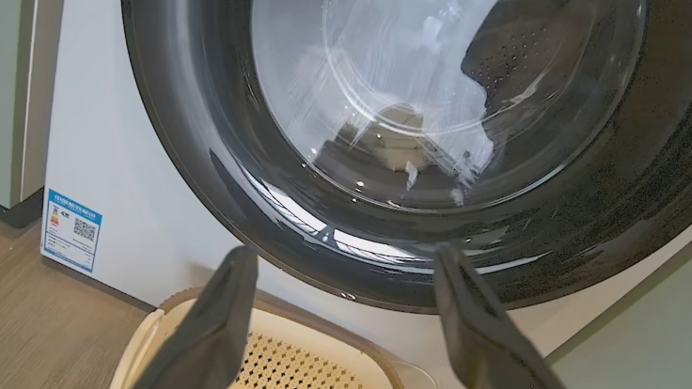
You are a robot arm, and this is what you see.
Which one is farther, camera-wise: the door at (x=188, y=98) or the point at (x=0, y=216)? the point at (x=0, y=216)
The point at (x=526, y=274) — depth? 41.7 centimetres
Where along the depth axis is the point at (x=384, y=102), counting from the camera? 42.3 centimetres
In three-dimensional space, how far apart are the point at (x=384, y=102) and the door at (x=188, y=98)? 17.2 centimetres
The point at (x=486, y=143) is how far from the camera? 42.1 centimetres
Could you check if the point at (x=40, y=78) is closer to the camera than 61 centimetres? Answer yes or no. yes
